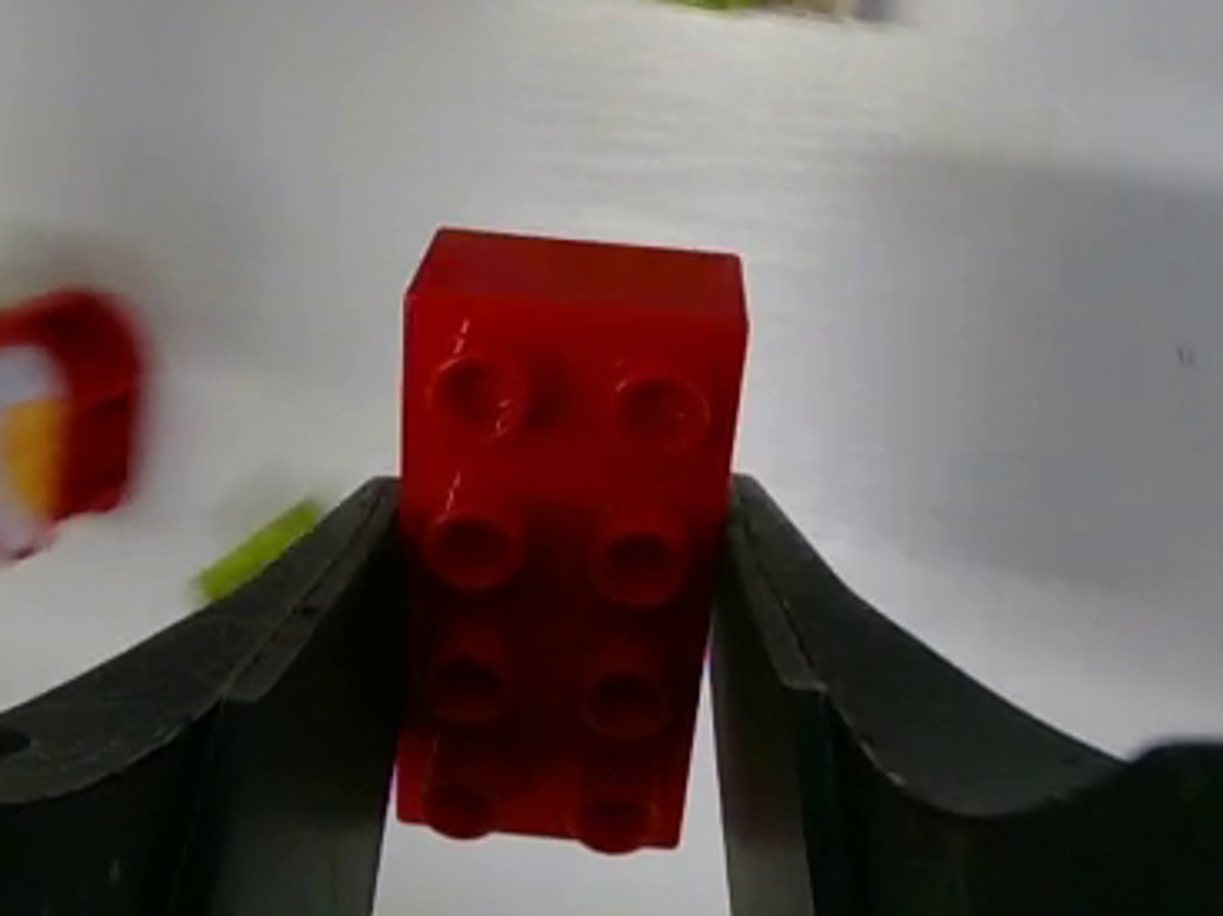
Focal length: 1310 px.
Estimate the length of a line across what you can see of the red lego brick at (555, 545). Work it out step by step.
Actual size ≈ 6.3 cm
Edges: (530, 833), (582, 243)
Apparent size = √((582 − 530)² + (833 − 243)²) = 592 px
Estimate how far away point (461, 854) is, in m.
0.327
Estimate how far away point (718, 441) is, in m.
0.123
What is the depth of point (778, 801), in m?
0.078
